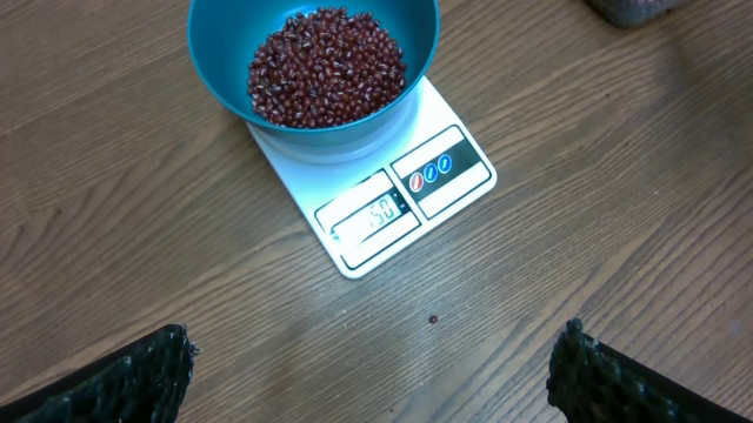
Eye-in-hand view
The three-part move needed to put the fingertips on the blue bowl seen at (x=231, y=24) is 10.9 cm to the left, 7.4 cm up and 24.6 cm forward.
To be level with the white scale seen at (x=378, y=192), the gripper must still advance 21.3 cm.
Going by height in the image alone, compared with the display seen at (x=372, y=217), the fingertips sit lower.
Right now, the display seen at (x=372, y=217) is 21.1 cm from the gripper tips.
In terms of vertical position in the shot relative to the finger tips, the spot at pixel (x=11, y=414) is further down.
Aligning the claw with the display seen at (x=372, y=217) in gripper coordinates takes 0.4 cm to the left and 6.6 cm down.
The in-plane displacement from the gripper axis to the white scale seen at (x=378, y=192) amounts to 0.1 cm to the right and 4.8 cm down.
